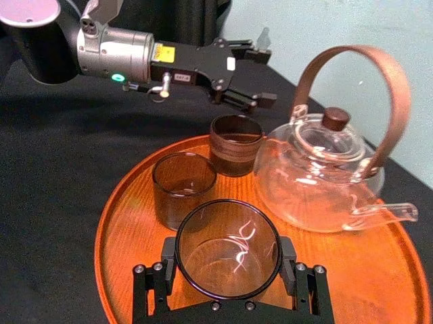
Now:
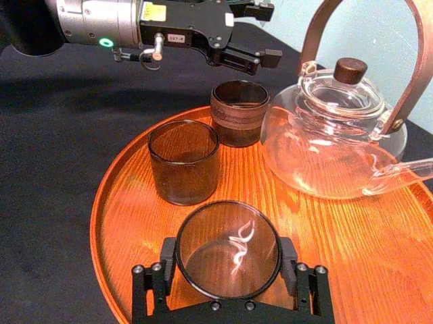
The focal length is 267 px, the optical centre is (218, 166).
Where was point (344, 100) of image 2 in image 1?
[329, 144]
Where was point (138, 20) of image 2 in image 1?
[149, 60]
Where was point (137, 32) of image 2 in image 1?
[147, 70]
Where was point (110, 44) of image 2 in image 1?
[122, 79]
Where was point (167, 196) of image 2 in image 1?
[166, 223]
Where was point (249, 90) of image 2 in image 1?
[245, 124]
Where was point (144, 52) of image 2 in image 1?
[152, 89]
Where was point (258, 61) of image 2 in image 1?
[255, 103]
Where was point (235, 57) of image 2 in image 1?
[235, 98]
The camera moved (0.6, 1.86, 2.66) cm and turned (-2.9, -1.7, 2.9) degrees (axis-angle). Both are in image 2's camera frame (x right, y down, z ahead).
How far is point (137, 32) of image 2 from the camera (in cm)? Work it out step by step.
Match in image 1: (147, 70)
Lens distortion: small
With the camera's turn undone = (147, 70) rotated by (2.9, 1.7, -2.9) degrees = (149, 59)
Shift in y = 59 − 32 = 27 px
Pixels from centre = 59 − 166 = -107 px
Depth = (focal length × move down − pixels from centre × move ahead) / shift = (267 × 1.86 − (-107) × 2.66) / 27 = (496.62 − (-284.62)) / 27 = 781.24 / 27 = 28.9 cm
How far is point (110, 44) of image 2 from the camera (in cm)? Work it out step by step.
Match in image 1: (122, 79)
Lens distortion: small
With the camera's turn undone = (122, 79) rotated by (2.9, 1.7, -2.9) degrees = (125, 70)
Shift in y = 70 − 44 = 26 px
Pixels from centre = 70 − 166 = -96 px
Depth = (focal length × move down − pixels from centre × move ahead) / shift = (267 × 1.86 − (-96) × 2.66) / 26 = (496.62 − (-255.36)) / 26 = 751.98 / 26 = 28.9 cm
